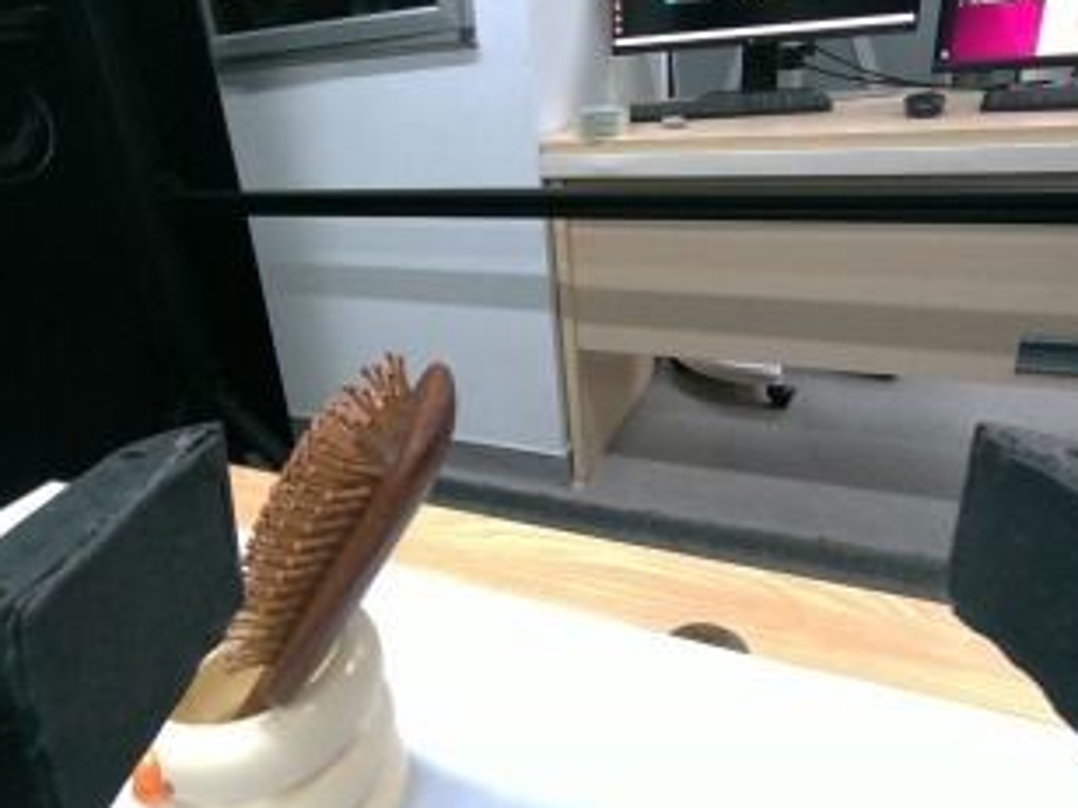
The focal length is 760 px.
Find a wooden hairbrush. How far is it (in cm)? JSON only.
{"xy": [358, 477], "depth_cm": 22.9}
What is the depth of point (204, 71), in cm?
133.8
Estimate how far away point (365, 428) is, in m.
0.243
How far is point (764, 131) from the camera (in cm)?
125.5
